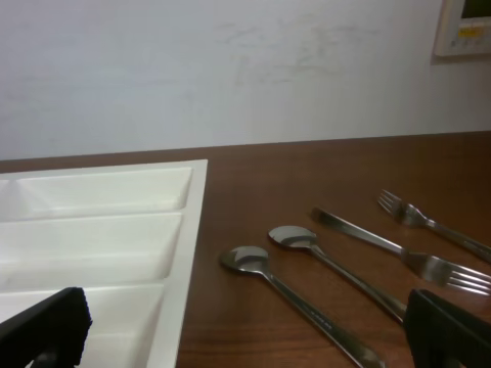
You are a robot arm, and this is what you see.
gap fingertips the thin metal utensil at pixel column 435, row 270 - 298 millimeters
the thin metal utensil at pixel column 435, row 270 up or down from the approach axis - down
